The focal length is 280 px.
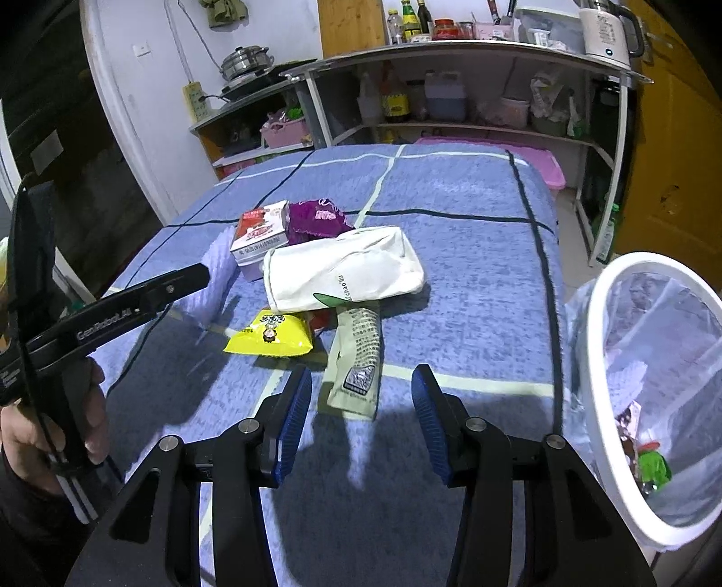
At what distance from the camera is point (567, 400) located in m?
0.108

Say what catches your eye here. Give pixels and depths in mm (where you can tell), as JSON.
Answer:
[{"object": "pale green wrapper", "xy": [357, 361], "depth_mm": 143}, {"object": "lined bin", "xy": [600, 343]}]

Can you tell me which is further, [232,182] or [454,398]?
[232,182]

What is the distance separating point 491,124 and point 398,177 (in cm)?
85.7

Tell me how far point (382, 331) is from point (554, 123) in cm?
109.4

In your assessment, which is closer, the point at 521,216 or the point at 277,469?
the point at 277,469

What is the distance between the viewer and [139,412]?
160mm

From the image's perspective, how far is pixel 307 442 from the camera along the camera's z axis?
12.9cm

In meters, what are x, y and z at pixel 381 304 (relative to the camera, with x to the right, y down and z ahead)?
(0.014, 0.001, 0.178)

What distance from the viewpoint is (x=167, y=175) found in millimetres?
1011

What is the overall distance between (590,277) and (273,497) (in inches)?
42.95

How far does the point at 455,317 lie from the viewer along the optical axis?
0.158 meters

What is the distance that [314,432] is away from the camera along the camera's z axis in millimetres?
132

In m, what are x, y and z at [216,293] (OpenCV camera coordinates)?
(-0.120, -0.008, 0.213)

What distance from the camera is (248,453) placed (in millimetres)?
66

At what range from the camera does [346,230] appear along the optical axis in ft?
0.573

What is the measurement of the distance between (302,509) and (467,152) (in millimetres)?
410

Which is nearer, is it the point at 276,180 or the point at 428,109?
the point at 276,180
